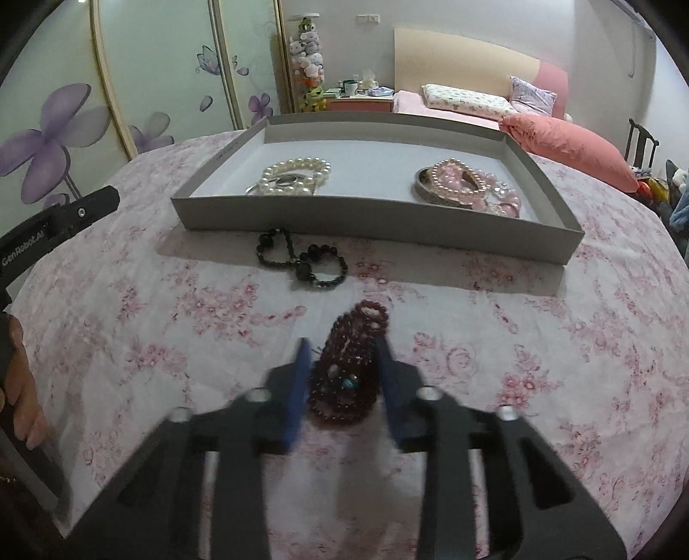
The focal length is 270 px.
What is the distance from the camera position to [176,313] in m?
0.150

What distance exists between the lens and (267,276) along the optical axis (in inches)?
6.53

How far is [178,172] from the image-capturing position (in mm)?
301

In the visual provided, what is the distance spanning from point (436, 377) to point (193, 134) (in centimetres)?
141.5

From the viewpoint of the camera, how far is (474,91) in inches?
58.10

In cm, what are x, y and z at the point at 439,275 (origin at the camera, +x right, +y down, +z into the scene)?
(6.0, -0.4, 15.8)

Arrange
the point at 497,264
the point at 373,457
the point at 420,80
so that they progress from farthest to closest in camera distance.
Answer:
1. the point at 420,80
2. the point at 497,264
3. the point at 373,457

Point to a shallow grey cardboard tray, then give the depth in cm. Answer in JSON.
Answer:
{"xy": [378, 217], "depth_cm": 16.2}

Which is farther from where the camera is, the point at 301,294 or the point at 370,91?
the point at 370,91

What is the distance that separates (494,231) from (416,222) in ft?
0.173

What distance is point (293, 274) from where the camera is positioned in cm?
16.5

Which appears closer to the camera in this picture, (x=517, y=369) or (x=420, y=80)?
(x=517, y=369)

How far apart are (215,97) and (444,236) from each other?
152.6 centimetres

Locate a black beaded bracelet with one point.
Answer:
(301, 258)

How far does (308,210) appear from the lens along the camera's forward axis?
16.7cm

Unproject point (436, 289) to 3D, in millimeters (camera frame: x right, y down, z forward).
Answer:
(55, 5, 152)

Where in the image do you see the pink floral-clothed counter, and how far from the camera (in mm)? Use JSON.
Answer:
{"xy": [538, 344], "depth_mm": 121}

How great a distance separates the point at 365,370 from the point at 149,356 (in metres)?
0.134

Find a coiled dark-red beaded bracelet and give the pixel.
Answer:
(351,366)

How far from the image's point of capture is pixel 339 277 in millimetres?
159

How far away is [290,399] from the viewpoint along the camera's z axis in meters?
0.074
